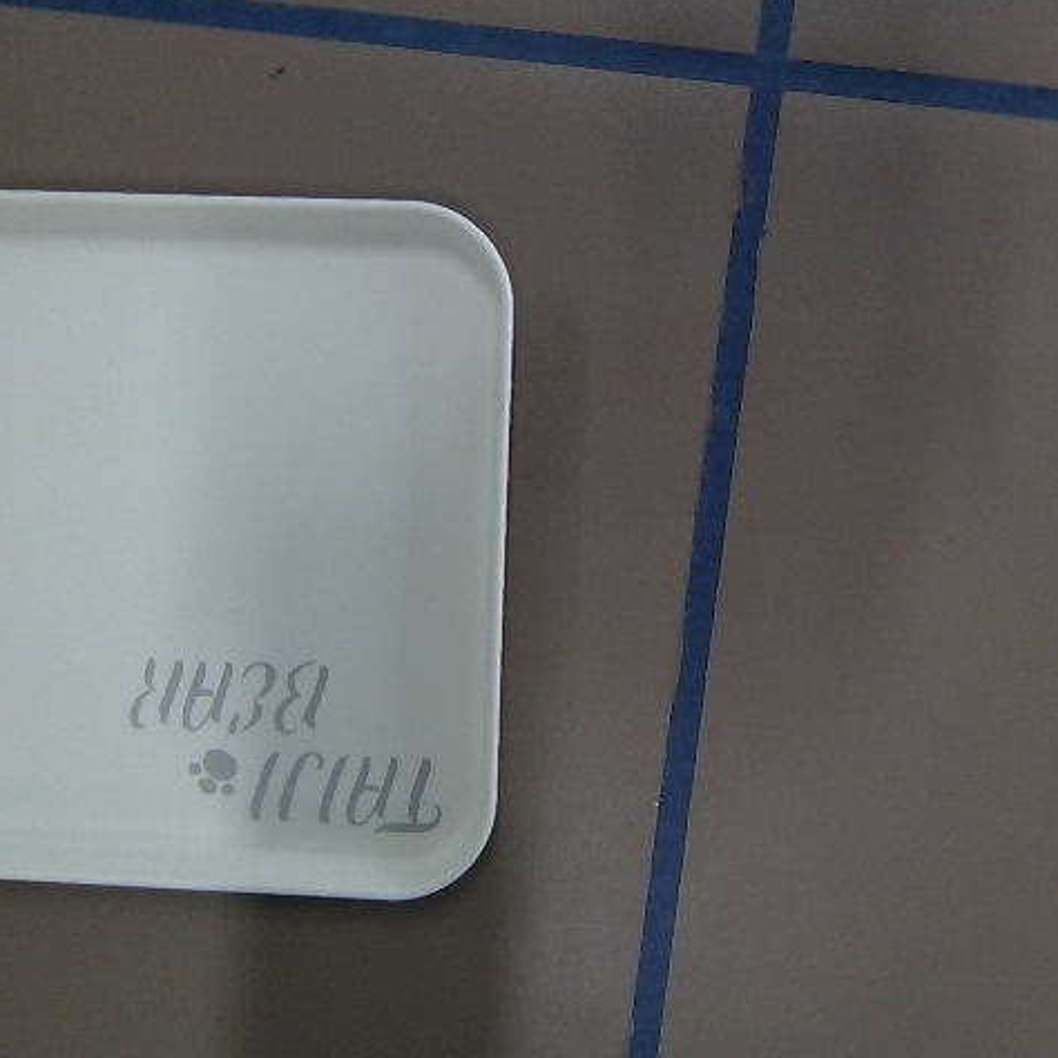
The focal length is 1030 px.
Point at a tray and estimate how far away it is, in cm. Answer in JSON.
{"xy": [206, 422], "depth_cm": 34.0}
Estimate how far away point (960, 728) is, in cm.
33.8
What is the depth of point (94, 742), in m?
0.343
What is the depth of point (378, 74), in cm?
33.7
